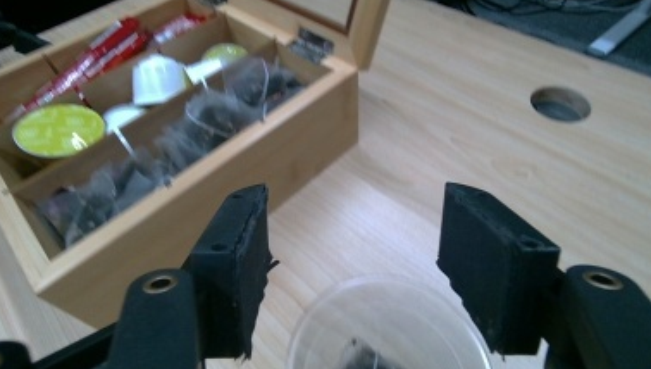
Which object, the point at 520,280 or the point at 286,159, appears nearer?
the point at 520,280

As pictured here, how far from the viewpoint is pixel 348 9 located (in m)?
0.261

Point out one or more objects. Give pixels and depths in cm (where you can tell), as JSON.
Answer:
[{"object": "cup", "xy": [390, 343]}, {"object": "box", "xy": [173, 211], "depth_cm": 21.1}]

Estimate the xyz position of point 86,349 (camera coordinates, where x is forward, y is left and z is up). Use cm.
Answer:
(6.2, 4.0, -2.8)

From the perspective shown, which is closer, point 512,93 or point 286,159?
point 286,159

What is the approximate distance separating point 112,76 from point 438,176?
0.267 m

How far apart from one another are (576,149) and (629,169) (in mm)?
38

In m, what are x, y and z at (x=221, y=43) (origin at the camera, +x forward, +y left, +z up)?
(0.340, 0.095, 0.129)

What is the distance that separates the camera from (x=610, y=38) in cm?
140.8

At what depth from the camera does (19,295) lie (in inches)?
10.06

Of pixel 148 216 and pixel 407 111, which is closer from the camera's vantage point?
pixel 148 216

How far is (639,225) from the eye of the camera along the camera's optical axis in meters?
0.257

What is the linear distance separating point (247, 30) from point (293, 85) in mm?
76

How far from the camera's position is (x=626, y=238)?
0.252 m

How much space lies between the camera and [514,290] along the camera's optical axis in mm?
72

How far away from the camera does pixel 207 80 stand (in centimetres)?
27.2

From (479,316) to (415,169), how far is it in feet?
0.741

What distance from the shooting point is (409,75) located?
0.377 m
